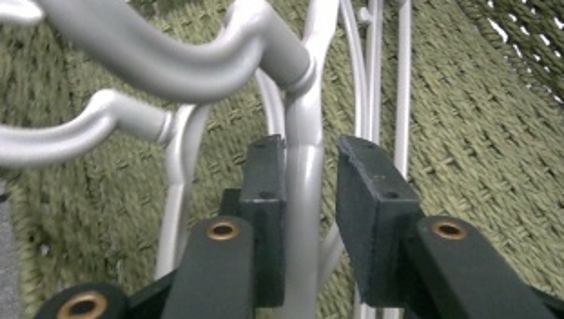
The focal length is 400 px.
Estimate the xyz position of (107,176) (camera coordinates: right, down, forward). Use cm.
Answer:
(-9.7, 0.9, 22.0)

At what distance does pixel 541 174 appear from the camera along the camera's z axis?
0.649ft

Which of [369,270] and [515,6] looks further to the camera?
[515,6]

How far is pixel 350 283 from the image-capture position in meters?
0.192

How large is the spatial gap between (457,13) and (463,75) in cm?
4.5

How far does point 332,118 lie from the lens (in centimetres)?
22.2

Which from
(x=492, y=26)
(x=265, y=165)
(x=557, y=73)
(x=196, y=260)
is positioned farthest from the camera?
(x=492, y=26)

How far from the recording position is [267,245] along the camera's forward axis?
3.15 inches

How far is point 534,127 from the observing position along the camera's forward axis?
208 mm

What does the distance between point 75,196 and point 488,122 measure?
21.6 centimetres

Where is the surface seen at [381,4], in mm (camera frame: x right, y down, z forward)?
(62, -96, 240)

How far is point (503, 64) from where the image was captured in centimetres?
22.4

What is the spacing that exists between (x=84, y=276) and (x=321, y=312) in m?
0.108

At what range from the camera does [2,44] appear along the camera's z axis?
0.170m

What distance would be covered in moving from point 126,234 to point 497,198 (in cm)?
19.0

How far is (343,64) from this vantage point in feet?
0.767

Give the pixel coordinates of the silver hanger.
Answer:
[307,106]

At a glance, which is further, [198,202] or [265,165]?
[198,202]
